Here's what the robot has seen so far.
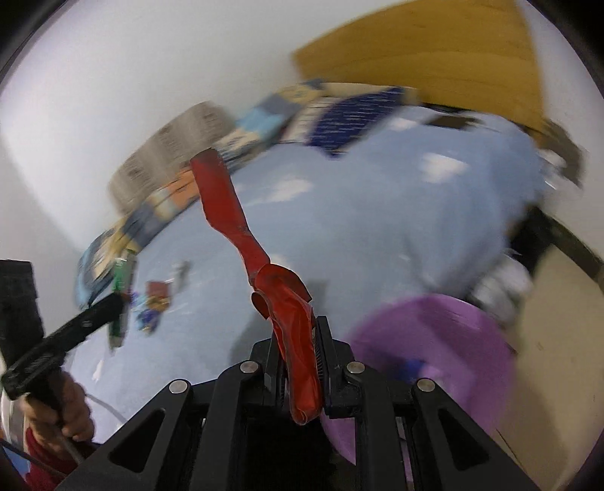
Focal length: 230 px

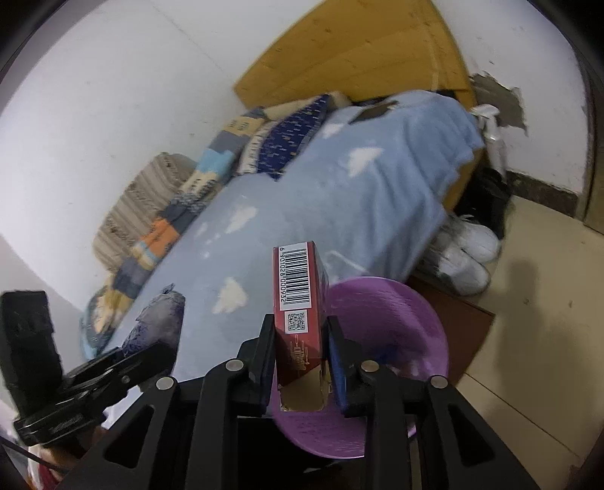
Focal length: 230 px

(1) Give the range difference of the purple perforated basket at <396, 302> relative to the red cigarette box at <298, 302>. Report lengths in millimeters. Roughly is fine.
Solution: 144 millimetres
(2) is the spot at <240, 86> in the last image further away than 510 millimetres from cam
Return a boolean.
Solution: True
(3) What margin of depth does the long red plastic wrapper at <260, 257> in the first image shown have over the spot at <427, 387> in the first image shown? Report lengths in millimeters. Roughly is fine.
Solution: 32 millimetres
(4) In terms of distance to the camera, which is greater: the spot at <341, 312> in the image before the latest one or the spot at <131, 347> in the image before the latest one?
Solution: The spot at <131, 347> in the image before the latest one
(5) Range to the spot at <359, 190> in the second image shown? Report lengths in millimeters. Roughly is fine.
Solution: 385 millimetres
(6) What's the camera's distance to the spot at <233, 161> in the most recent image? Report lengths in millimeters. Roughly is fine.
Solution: 1007 millimetres
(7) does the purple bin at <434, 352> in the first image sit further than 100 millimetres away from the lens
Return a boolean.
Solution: True
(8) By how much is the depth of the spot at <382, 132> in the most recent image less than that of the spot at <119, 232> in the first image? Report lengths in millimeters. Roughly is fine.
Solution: 530 millimetres
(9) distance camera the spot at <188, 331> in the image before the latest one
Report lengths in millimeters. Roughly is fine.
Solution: 401 millimetres
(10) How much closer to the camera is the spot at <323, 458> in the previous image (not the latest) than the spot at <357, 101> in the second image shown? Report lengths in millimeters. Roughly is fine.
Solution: 456 millimetres
